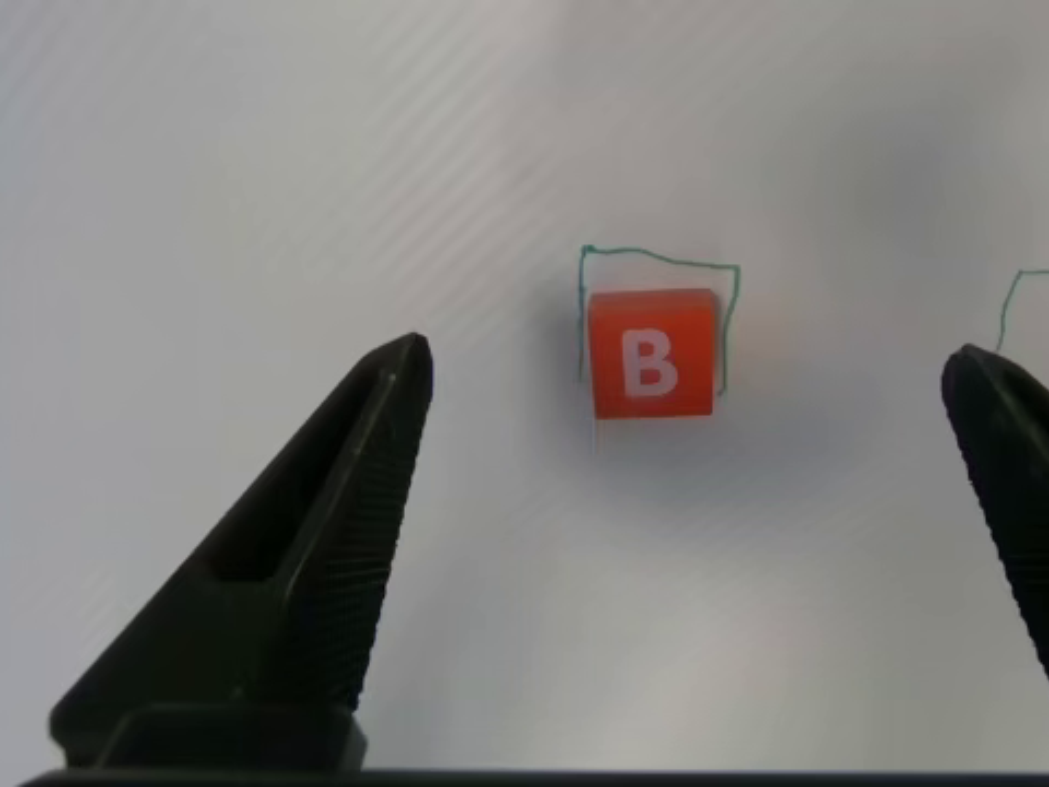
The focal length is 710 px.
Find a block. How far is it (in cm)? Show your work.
Position in the image: (652, 329)
Edge pixels: (652, 292), (656, 417)
Apparent size = sqrt((656 - 652)^2 + (417 - 292)^2) = 125 px
Physical size ≈ 3.1 cm
Distance = focal length * physical size / apparent size = 710 * 3.1 / 125 = 17.6 cm
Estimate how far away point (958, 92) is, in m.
0.157
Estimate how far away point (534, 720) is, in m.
0.241
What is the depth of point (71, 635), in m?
0.230
